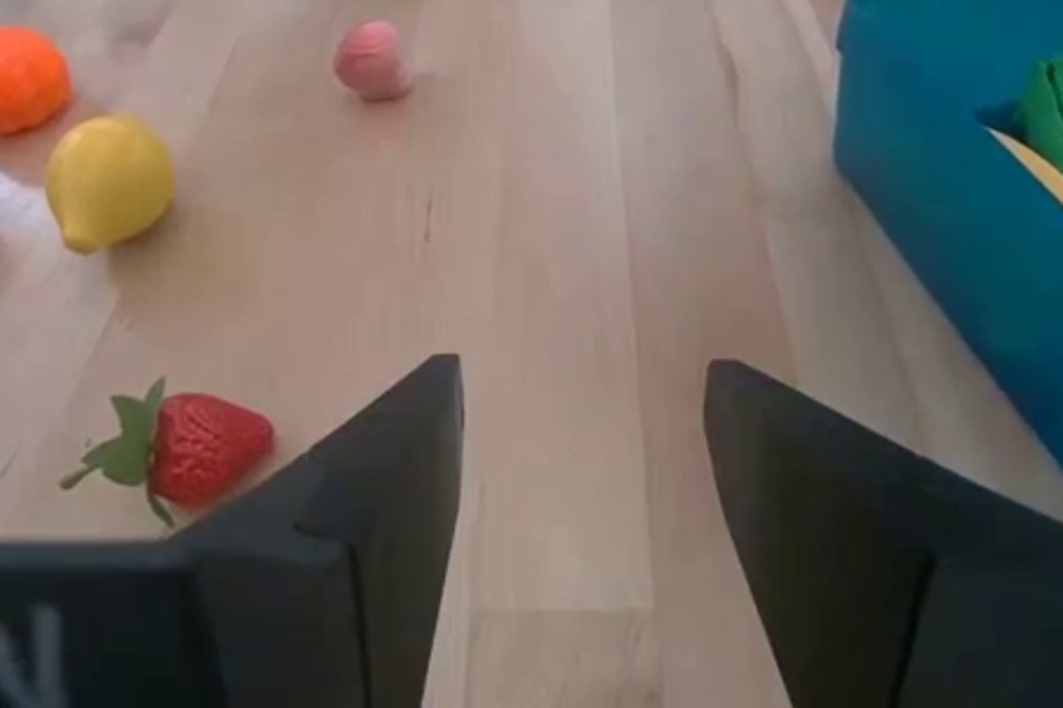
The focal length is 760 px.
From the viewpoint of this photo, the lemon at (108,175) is 275 mm away.
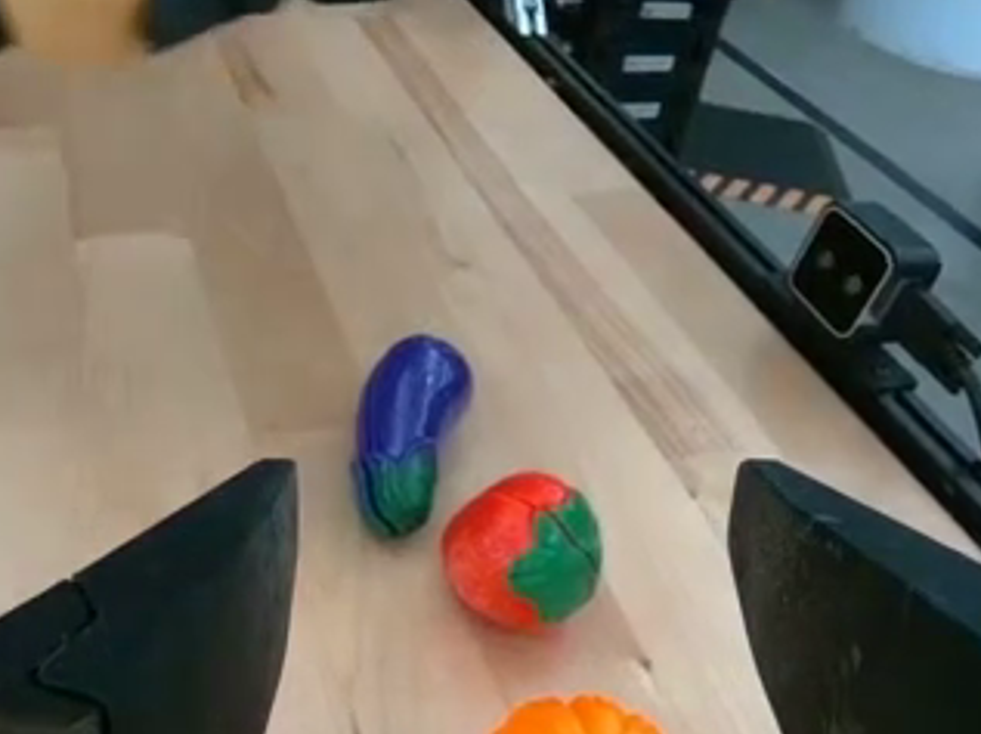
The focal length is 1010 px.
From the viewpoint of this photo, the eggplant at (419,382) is 327 mm away.
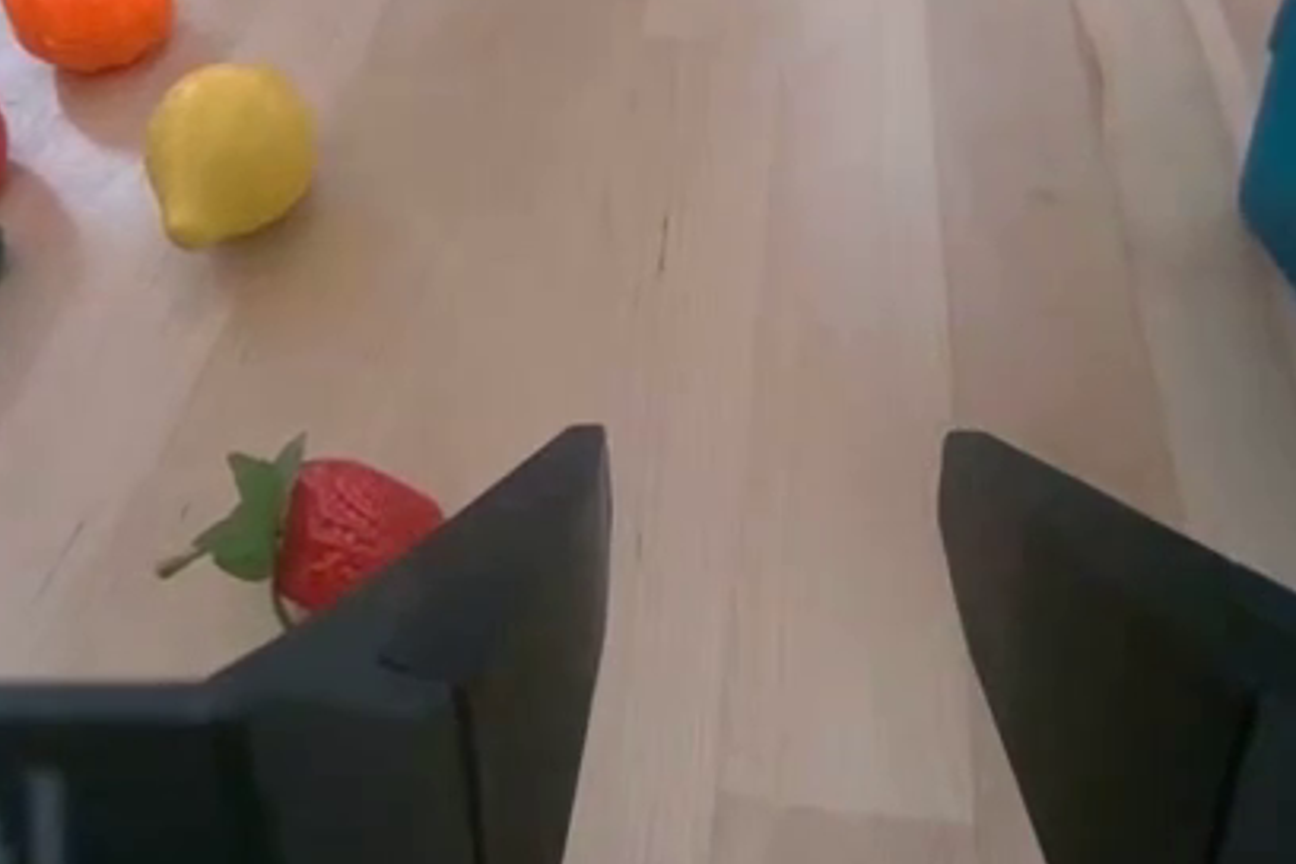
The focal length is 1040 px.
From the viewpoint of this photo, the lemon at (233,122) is 273 mm away.
